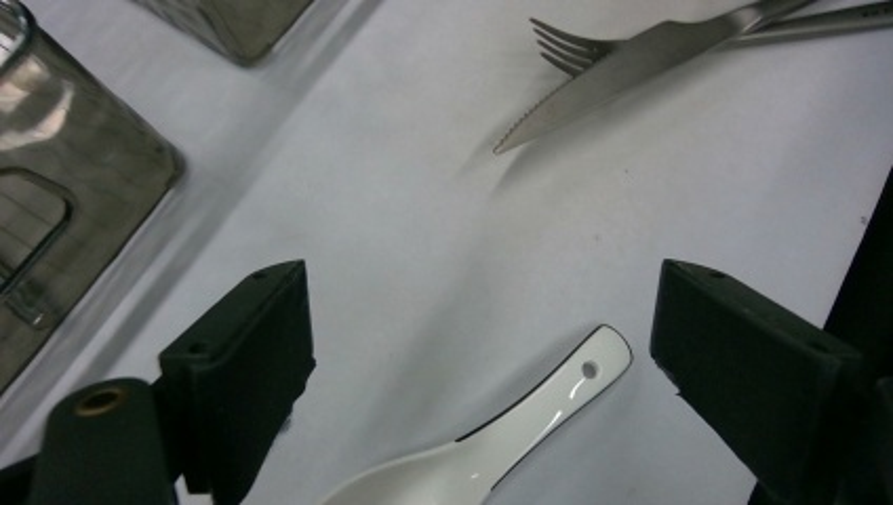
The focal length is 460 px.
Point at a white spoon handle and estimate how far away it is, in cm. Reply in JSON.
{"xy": [500, 442], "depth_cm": 15.1}
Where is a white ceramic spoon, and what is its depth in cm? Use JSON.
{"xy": [447, 476], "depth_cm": 15.2}
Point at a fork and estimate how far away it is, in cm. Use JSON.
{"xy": [571, 51], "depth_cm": 19.5}
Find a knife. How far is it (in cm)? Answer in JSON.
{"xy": [675, 41], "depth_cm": 18.2}
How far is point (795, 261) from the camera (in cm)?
17.5
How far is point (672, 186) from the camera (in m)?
0.183
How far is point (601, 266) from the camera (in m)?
0.174
